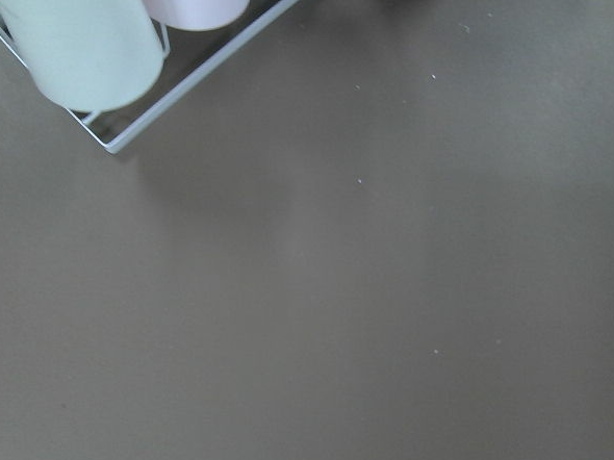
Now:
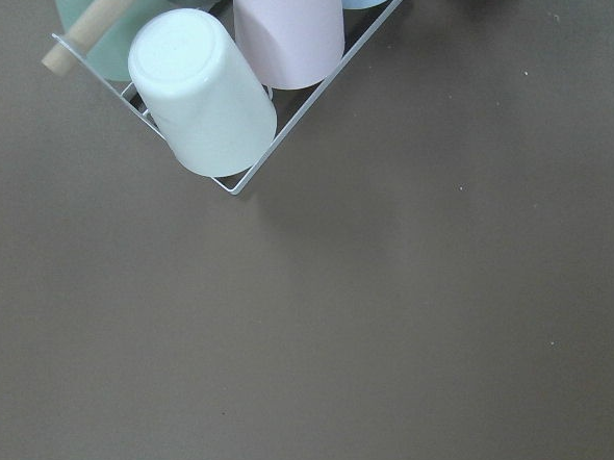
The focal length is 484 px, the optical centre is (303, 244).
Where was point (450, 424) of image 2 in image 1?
[321, 431]
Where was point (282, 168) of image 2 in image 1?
[171, 132]
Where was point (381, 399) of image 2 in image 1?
[250, 399]
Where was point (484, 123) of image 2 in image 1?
[389, 118]
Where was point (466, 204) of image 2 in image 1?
[363, 197]
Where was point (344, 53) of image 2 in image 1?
[255, 24]
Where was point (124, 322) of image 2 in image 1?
out of view
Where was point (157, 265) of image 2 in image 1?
[3, 223]
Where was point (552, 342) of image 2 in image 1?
[434, 349]
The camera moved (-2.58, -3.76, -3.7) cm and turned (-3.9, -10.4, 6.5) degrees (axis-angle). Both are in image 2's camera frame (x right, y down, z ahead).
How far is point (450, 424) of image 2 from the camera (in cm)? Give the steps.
Same point in image 1: (321, 431)
Lens distortion: small
Corrected for the turn = (321, 431) rotated by (3.9, 10.4, -6.5) degrees = (428, 390)
Parallax in y = 390 - 424 = -34 px
Pixels from centre = 390 - 244 = 146 px
Depth = (focal length · move down - pixels from centre · move ahead) / parallax = (484 · (-3.76) - 146 · (-3.7)) / (-34) = (-1819.84 - (-540.2)) / (-34) = -1279.64 / (-34) = 37.6 cm
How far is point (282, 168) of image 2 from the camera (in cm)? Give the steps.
Same point in image 1: (171, 132)
Lens distortion: small
Corrected for the turn = (171, 132) rotated by (3.9, 10.4, -6.5) degrees = (247, 112)
Parallax in y = 112 - 168 = -56 px
Pixels from centre = 112 - 244 = -132 px
Depth = (focal length · move down - pixels from centre · move ahead) / parallax = (484 · (-3.76) - (-132) · (-3.7)) / (-56) = (-1819.84 - 488.4) / (-56) = -2308.24 / (-56) = 41.2 cm
